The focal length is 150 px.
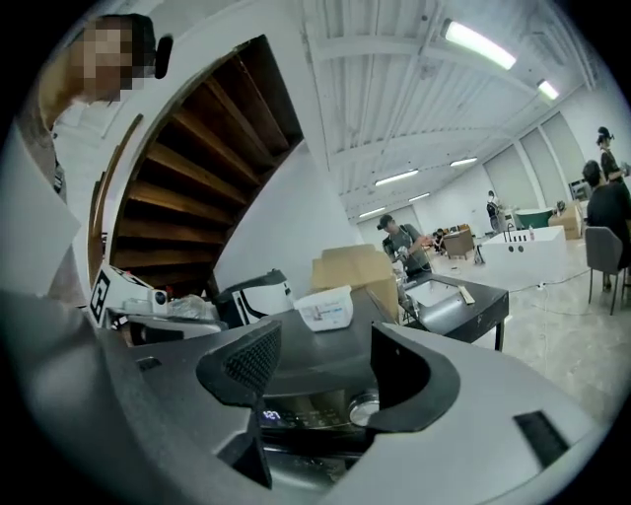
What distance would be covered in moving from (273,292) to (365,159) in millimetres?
2630

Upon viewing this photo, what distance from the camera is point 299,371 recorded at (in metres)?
0.250

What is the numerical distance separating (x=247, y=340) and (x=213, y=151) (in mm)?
1408

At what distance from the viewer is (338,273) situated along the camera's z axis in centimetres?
100.4

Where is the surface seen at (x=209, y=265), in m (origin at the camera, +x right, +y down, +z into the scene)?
(-1.454, 0.189, 1.669)

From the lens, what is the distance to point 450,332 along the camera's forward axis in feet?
1.594

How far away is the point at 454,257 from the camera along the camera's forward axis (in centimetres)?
345.6

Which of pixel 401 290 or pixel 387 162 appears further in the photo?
pixel 387 162

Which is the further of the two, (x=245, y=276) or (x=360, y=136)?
(x=360, y=136)

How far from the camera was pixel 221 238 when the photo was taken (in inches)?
62.88

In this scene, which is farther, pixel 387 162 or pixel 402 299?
pixel 387 162

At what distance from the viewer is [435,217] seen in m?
4.196

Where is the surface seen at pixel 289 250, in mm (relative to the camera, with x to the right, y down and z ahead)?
(-364, -15, 1676)

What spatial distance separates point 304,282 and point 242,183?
1315 mm

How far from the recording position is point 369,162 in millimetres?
2752

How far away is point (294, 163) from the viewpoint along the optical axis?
164.8cm

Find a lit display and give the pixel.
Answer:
[271, 416]

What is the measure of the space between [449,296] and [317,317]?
3.012 feet
